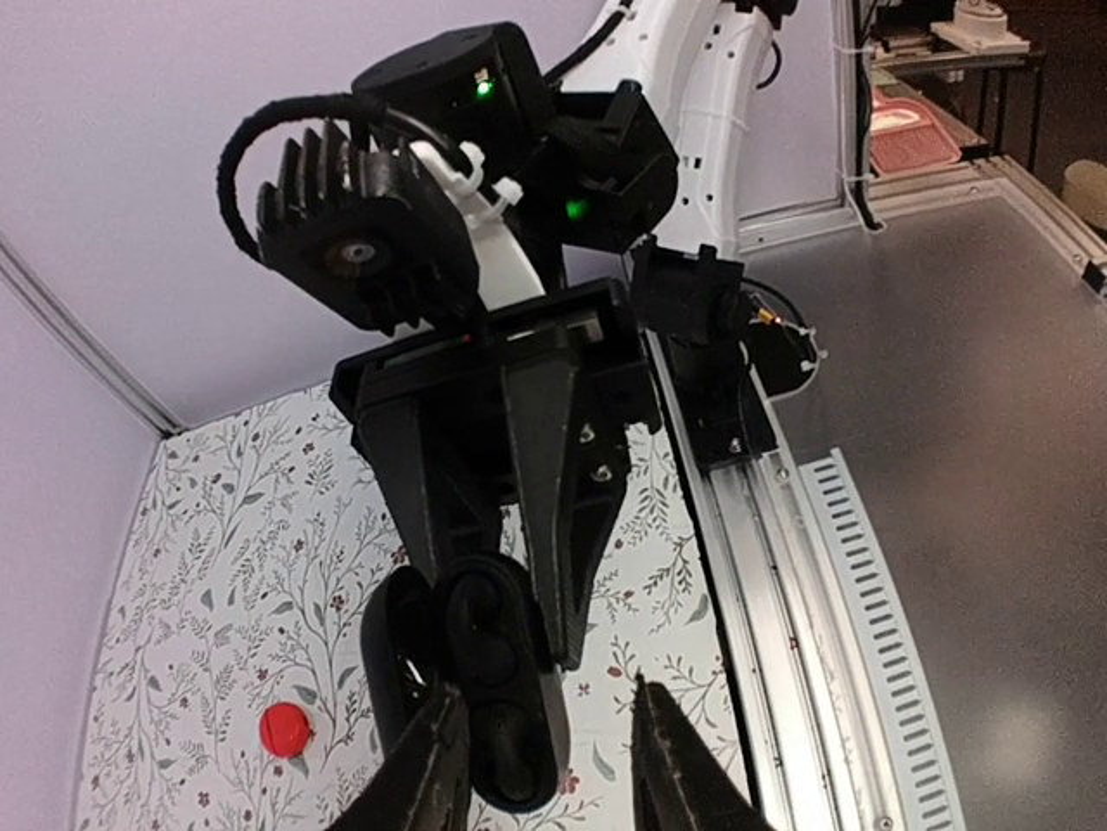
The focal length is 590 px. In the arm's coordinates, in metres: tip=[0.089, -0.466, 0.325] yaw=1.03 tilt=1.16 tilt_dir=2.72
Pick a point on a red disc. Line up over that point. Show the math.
Red disc: pixel (286, 726)
Going straight down, the gripper lands at: (681, 786)
Offset right in the image ≈ -0.316 m
Offset up in the image ≈ 0.040 m
Image right, in the arm's axes = (cos(yaw), sin(yaw)) = (cos(1.03), sin(1.03)) = (0.515, 0.857)
Image up, in the arm's axes = (-sin(yaw), cos(yaw)) = (-0.857, 0.515)
Move = offset right · image right + offset up · image up = -0.316 · (0.515, 0.857) + 0.040 · (-0.857, 0.515) = (-0.197, -0.250) m
New position = tip + move = (0.089, -0.466) + (-0.197, -0.250) = (-0.108, -0.716) m
Length of the move = √((-0.197)² + (-0.250)²) = 0.318 m
Lined up before the move (within 0.02 m)? 0.318 ≥ 0.02, so no
